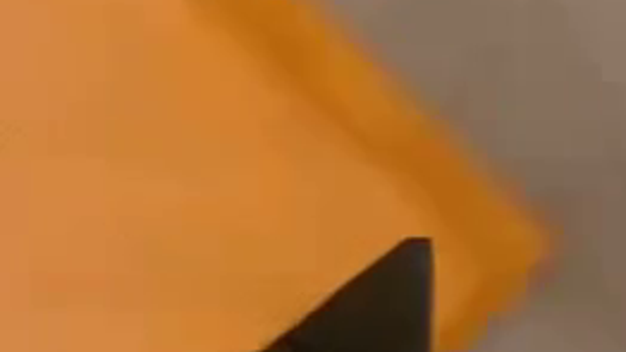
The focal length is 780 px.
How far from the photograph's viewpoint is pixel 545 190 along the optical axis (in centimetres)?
16.5

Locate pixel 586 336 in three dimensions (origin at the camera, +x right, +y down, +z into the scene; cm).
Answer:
(6.0, 3.5, 16.3)

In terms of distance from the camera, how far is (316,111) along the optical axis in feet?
0.57

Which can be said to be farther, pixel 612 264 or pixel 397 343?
pixel 612 264

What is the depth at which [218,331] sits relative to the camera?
0.18 m

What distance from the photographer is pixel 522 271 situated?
0.17 meters

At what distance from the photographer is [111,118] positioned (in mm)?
180

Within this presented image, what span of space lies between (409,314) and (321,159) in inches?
3.54

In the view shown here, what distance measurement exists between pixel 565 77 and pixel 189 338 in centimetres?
9.9

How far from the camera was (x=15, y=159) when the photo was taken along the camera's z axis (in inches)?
7.22

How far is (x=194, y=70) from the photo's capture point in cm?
17.7

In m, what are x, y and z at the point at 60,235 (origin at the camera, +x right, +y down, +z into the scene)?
(-0.052, 0.012, 0.182)

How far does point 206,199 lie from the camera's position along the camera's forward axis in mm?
177

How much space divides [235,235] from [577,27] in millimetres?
87

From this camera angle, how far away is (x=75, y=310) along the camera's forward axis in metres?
0.18

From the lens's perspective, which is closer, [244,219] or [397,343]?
[397,343]

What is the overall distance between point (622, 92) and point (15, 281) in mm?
137

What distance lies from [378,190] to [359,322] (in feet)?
0.30

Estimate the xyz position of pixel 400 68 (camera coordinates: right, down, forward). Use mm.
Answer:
(19, -24, 170)

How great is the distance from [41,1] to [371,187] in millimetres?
82

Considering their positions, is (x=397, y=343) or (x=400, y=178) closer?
(x=397, y=343)
